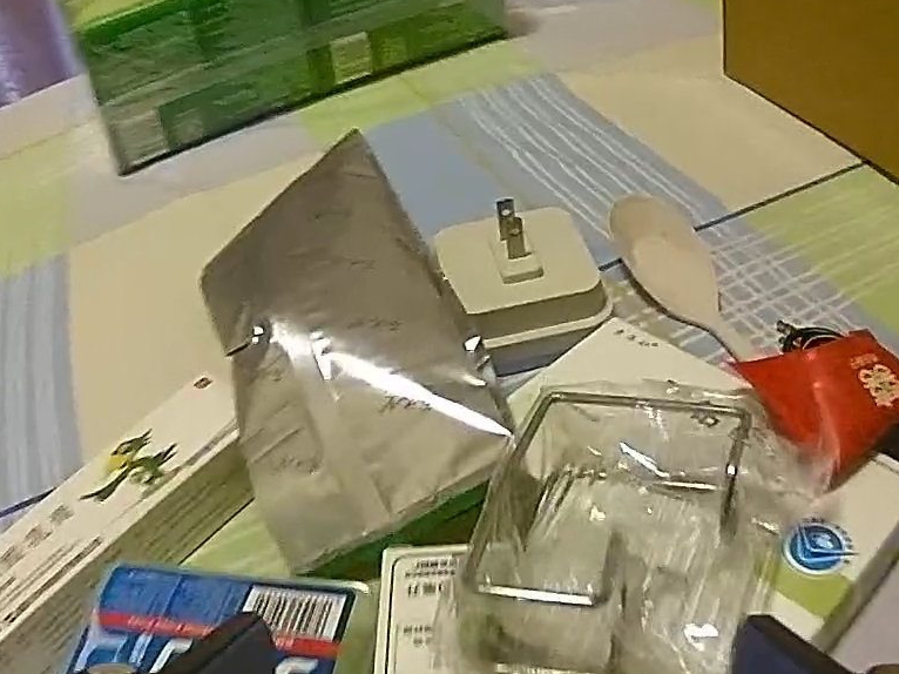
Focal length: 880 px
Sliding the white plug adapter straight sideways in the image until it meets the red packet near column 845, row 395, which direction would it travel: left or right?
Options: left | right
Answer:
right
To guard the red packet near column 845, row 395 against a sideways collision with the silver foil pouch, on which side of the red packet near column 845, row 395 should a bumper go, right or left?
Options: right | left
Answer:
left
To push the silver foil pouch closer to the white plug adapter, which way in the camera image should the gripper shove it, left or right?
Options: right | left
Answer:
right
